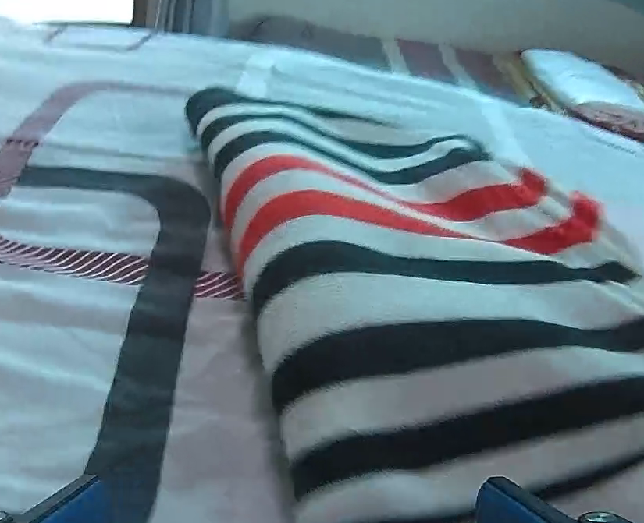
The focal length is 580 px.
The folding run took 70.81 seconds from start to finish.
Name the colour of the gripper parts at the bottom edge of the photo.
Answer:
Blue and black
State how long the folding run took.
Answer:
70.81 seconds
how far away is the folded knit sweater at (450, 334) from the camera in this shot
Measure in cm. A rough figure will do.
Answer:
I'd say 21 cm.
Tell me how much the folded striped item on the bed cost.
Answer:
I can't tell its price from the photo.
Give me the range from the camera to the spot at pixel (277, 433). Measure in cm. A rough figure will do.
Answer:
The spot at pixel (277, 433) sits about 21 cm away.
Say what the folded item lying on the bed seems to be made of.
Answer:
Knitted fabric
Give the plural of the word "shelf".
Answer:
Shelves
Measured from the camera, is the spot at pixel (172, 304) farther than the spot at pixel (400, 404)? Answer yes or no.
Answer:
Yes
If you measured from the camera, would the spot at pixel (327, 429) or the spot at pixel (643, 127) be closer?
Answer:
It's the spot at pixel (327, 429).
